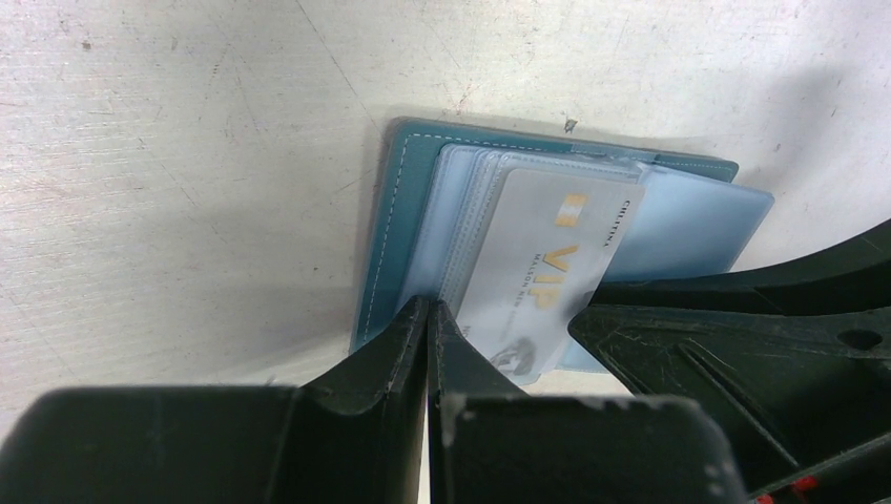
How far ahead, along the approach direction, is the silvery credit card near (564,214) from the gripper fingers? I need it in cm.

2.2

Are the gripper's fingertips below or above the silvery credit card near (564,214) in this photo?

below

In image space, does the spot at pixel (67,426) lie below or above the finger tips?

below

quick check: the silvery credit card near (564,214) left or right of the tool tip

right

